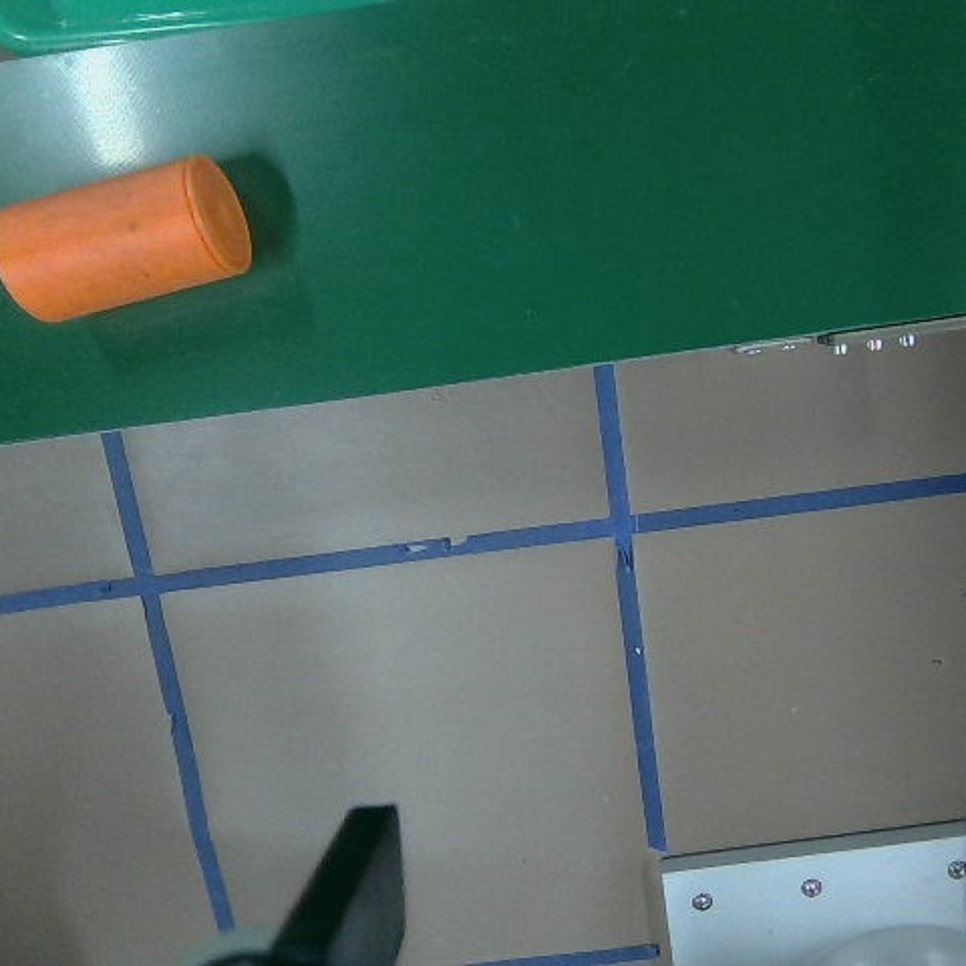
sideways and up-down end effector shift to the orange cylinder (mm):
left 185 and up 130
